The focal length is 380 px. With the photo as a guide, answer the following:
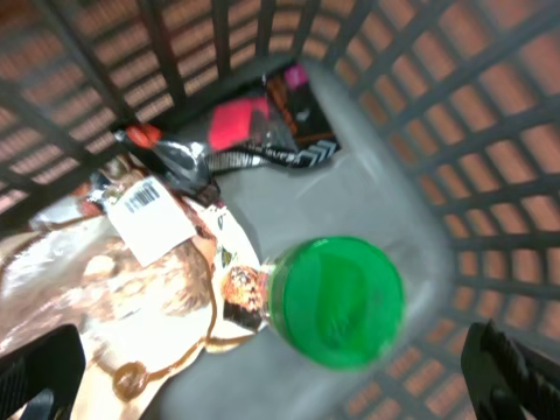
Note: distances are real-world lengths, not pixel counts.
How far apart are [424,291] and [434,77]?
15.2 cm

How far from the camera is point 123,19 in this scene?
16.1 centimetres

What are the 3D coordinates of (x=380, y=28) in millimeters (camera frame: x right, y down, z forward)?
(58, -105, 220)

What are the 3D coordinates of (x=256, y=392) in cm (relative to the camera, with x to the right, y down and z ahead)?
(-1.6, 12.4, 25.6)

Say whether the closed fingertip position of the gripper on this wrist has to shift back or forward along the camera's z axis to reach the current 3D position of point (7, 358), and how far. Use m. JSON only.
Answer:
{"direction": "back", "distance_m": 0.022}

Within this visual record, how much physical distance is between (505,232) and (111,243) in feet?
0.79

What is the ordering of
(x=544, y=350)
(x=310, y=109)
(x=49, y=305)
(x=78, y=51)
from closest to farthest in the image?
(x=78, y=51) → (x=544, y=350) → (x=49, y=305) → (x=310, y=109)

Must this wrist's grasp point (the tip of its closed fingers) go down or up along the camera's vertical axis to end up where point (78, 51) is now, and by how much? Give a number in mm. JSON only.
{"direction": "up", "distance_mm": 102}

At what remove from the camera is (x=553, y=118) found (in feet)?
0.56

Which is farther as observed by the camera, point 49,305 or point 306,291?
point 49,305

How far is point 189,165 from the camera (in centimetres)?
22.8

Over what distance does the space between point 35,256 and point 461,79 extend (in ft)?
0.87

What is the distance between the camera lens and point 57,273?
22.6 centimetres

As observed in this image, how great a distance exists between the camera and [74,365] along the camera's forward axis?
0.09 metres

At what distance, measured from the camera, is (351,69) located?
260 mm

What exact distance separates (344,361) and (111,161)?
0.19m

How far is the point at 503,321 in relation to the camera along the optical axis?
22.7 centimetres

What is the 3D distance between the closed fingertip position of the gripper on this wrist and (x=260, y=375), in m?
0.18

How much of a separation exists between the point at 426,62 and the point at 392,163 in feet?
0.29

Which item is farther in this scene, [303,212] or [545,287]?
[303,212]

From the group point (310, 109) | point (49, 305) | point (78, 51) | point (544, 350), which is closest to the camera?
point (78, 51)

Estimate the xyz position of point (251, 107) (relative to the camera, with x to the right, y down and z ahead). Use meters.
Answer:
(-0.019, -0.068, 0.253)

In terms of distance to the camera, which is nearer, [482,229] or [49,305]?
[49,305]

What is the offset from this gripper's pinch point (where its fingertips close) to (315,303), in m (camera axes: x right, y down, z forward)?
(0.019, 0.011, 0.088)

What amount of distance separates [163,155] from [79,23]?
8.9 cm

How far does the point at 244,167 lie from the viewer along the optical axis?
27.2cm

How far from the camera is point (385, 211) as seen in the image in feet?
0.94
